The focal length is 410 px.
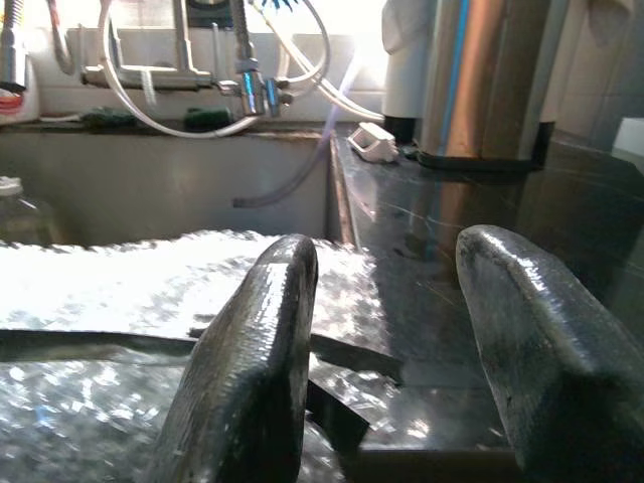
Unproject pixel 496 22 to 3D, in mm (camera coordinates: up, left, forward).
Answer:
(184, -152, 343)

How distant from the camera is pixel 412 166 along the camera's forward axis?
0.402 metres

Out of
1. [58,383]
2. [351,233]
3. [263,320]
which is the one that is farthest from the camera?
[351,233]

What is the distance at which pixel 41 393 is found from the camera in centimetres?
12.4

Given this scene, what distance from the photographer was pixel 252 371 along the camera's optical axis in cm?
5.7

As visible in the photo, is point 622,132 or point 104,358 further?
point 622,132

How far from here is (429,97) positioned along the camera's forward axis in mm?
389

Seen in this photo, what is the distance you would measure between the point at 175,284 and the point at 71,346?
0.042 m

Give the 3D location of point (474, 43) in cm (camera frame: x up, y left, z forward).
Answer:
(17.0, -13.7, 35.3)

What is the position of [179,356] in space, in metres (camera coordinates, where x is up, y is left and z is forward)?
(-0.040, 0.046, 0.132)

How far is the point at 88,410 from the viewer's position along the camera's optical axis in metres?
0.122

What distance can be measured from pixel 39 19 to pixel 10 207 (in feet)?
0.878

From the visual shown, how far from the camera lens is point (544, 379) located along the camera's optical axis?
0.061m

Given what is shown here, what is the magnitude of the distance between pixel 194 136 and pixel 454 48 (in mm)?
337

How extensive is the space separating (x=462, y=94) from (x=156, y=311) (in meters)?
0.336

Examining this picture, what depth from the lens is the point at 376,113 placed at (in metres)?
0.572

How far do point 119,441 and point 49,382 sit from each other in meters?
0.030

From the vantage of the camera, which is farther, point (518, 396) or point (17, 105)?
point (17, 105)

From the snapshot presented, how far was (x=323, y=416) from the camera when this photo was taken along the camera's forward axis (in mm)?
123

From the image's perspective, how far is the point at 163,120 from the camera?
0.560 meters

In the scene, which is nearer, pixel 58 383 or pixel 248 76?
pixel 58 383

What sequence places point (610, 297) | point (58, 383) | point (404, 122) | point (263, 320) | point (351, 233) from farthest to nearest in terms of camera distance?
point (404, 122) > point (351, 233) > point (610, 297) > point (58, 383) > point (263, 320)

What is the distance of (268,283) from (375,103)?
54.6cm
